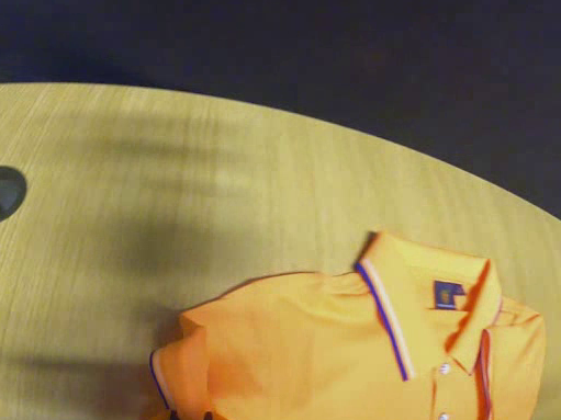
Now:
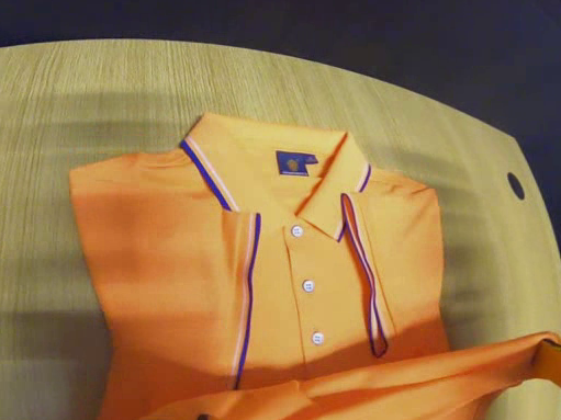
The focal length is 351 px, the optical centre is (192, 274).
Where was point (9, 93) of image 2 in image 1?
[160, 157]
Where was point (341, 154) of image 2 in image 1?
[485, 284]
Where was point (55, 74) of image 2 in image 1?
[215, 143]
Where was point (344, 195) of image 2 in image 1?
[484, 331]
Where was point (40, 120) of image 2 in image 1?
[204, 204]
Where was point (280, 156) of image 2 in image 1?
[436, 286]
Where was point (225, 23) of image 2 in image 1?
[391, 115]
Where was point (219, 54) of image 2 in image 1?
[377, 148]
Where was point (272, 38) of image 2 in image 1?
[427, 138]
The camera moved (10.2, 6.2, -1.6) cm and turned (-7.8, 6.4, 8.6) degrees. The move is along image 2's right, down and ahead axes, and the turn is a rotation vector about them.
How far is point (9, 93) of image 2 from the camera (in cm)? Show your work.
In image 1: (160, 157)
Lens distortion: too large to triangulate
Depth ≈ 25.9 cm
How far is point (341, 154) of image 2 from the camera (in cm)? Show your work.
In image 1: (485, 284)
Lens distortion: too large to triangulate
Depth ≈ 28.8 cm
